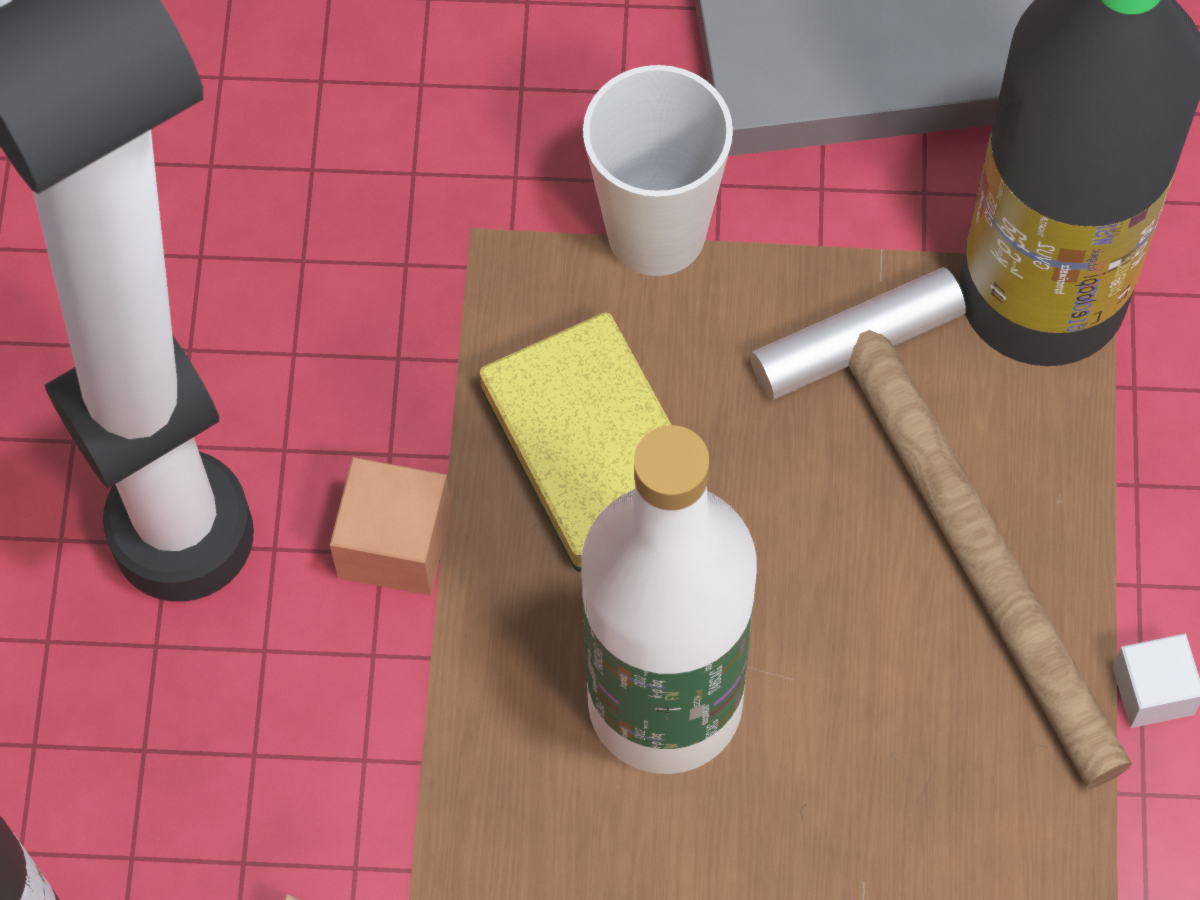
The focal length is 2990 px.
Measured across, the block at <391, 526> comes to 0.05 meters.
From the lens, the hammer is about 1.48 meters away.
